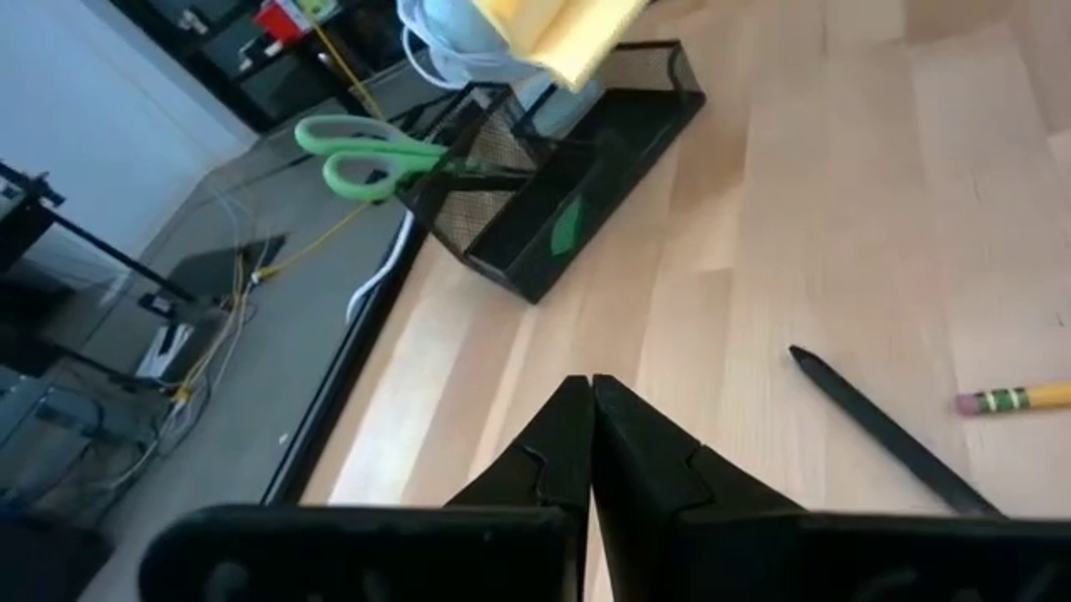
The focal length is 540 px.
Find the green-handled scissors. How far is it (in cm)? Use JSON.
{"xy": [377, 149], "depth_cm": 35.8}
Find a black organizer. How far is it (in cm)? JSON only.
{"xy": [519, 223], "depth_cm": 41.2}
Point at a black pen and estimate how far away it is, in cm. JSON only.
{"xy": [946, 484], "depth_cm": 19.2}
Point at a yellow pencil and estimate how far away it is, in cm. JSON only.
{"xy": [979, 400], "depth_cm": 20.3}
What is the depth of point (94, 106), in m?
3.705
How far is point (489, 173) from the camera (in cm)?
39.7
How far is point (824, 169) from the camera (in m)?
0.310
